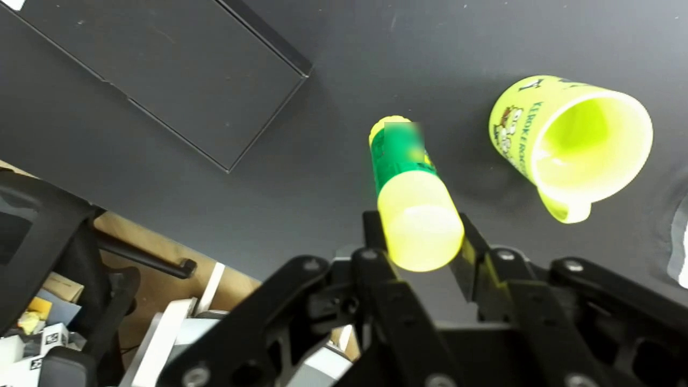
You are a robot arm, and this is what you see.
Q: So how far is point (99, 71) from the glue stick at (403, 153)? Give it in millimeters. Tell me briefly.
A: Around 233 millimeters.
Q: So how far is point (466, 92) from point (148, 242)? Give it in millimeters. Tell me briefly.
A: Around 1135 millimeters.
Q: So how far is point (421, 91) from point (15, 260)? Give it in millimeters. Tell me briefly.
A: Around 730 millimeters.
